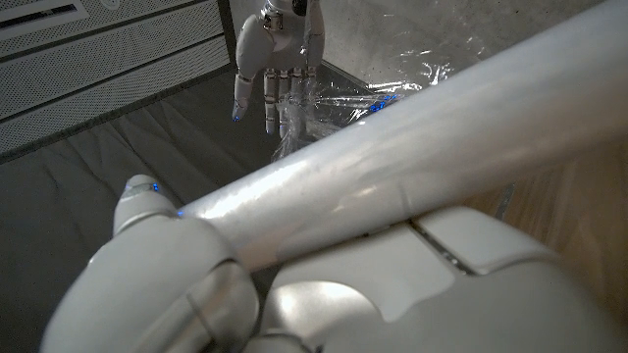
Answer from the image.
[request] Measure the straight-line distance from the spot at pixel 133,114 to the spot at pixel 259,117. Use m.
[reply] around 0.328 m
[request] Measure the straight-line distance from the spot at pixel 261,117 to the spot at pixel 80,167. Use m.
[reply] around 0.434 m
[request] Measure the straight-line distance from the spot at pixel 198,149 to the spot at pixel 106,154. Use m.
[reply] around 0.197 m
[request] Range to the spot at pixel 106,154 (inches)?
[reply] around 20.2 in
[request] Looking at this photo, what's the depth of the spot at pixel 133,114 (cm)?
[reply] around 58.4 cm
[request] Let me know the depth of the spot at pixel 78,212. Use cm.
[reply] around 44.3 cm
